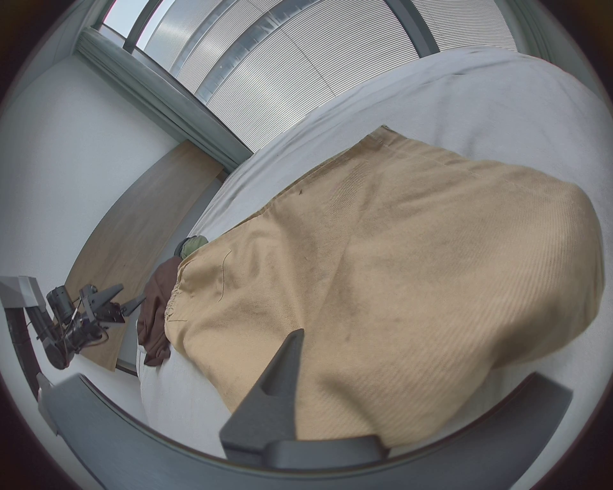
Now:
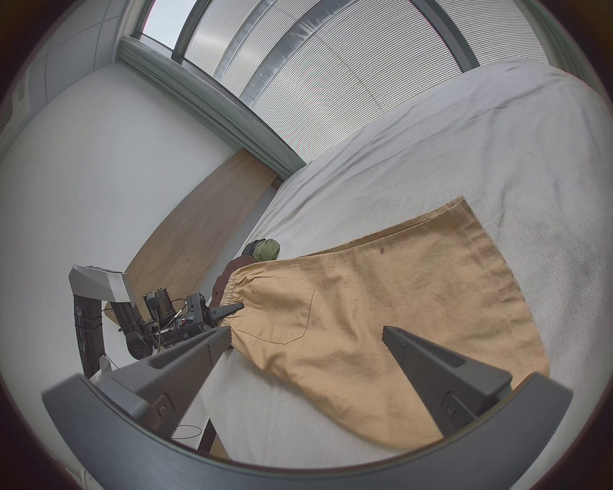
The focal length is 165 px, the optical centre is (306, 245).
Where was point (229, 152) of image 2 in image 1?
[171, 144]
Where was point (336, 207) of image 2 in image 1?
[264, 189]
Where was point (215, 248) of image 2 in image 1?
[154, 250]
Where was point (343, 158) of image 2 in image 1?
[285, 141]
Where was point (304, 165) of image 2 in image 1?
[251, 155]
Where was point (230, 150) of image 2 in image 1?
[173, 141]
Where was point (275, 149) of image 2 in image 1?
[220, 139]
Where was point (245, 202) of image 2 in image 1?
[187, 197]
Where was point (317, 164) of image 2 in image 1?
[262, 151]
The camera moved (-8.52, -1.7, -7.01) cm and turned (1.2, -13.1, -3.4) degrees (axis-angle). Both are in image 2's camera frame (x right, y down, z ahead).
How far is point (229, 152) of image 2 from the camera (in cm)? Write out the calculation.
Match in image 1: (171, 144)
Lens distortion: too large to triangulate
Depth by eye ≈ 120.5 cm
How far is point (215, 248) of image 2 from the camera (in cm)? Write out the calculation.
Match in image 1: (154, 250)
Lens distortion: too large to triangulate
Depth by eye ≈ 92.7 cm
